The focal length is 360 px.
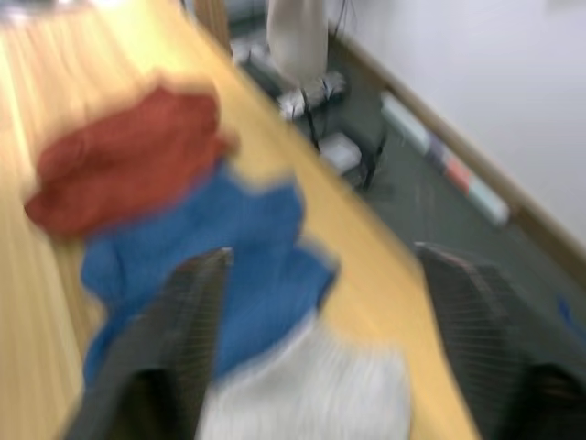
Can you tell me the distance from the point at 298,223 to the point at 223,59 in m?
0.27

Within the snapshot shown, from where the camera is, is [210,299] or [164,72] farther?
[164,72]

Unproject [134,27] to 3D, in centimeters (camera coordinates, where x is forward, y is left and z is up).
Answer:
(49.7, 22.6, 27.0)

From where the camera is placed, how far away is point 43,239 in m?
0.30

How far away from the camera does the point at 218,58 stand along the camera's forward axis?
0.45 meters

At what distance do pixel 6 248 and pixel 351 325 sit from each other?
28.6 centimetres

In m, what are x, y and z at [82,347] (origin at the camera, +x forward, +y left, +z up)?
(0.243, 0.146, -0.089)

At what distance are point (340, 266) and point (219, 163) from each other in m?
0.15

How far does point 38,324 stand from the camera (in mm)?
255

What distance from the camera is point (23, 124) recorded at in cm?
37.9

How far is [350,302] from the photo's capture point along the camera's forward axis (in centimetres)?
26.3

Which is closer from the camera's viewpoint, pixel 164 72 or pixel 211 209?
pixel 211 209

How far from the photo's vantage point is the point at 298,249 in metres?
0.29

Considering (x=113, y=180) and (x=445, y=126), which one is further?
(x=445, y=126)

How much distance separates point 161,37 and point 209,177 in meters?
0.28

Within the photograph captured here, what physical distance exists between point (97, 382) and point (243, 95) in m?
0.38

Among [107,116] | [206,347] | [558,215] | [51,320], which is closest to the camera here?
[206,347]

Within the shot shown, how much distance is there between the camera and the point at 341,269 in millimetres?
279

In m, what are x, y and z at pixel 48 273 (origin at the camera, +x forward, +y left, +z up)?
(0.278, 0.194, -0.044)

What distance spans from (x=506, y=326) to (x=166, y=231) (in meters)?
0.27

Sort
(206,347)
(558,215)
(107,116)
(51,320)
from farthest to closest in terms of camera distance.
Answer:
(558,215)
(107,116)
(51,320)
(206,347)

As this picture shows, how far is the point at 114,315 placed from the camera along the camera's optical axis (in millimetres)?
240

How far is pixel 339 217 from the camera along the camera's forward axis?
305 millimetres
